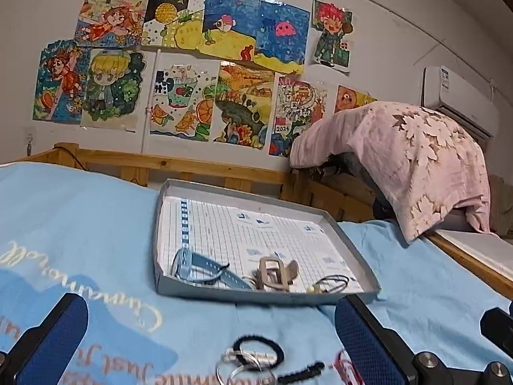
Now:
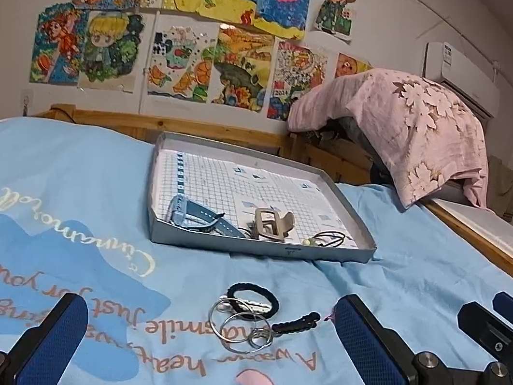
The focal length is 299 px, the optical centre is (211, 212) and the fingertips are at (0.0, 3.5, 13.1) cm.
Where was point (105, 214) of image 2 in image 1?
[111, 268]
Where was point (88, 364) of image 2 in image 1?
out of view
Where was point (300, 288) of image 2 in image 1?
[304, 336]
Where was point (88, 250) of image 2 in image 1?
[96, 305]
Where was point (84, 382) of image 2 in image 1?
out of view
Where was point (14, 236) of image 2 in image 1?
[22, 293]
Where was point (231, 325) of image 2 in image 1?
[237, 378]
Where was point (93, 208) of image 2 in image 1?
[99, 262]
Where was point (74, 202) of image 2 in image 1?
[79, 256]
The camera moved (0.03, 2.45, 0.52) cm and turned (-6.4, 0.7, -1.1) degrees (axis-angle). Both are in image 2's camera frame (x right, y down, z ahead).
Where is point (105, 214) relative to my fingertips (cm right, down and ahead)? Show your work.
In image 1: (111, 268)
Lens distortion: too large to triangulate
Depth by eye ≈ 34.5 cm
Right of the camera ≈ -12.9 cm
Down from the camera ≈ 0.2 cm
Offset = (right, down, depth) − fingertips = (-12.9, 0.2, 34.5) − (0.0, 3.5, 13.1) = (-12.9, -3.3, 21.4) cm
Between the fingers? no
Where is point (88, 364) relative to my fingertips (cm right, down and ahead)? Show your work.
In image 1: out of view, so can't triangulate
Depth by eye ≈ 16.4 cm
Right of the camera ≈ -8.1 cm
Down from the camera ≈ 9.9 cm
Offset = (right, down, depth) − fingertips = (-8.1, 9.9, 16.4) − (0.0, 3.5, 13.1) = (-8.1, 6.4, 3.3) cm
Between the fingers? no
